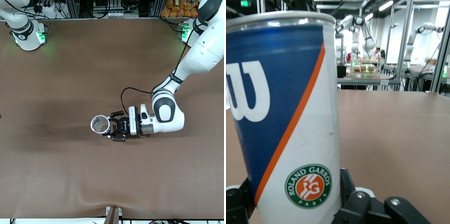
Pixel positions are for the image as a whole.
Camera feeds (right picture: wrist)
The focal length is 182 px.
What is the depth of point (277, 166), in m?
0.10
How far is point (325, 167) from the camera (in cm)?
10.9
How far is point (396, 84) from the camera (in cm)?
169.8
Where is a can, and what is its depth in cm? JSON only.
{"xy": [283, 107], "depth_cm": 9.3}
